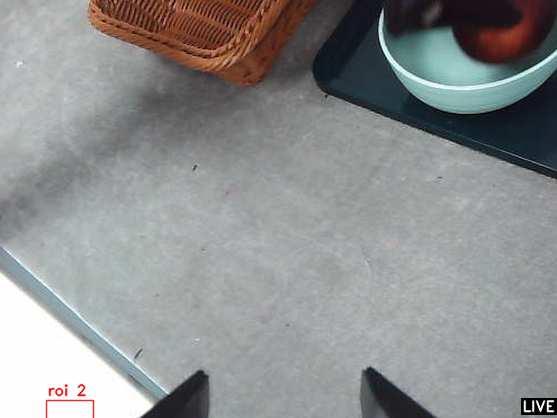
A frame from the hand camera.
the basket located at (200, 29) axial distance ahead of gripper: 16in
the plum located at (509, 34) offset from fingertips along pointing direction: 9in
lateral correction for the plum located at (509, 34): right
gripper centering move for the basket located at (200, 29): 3in to the left, 4in up
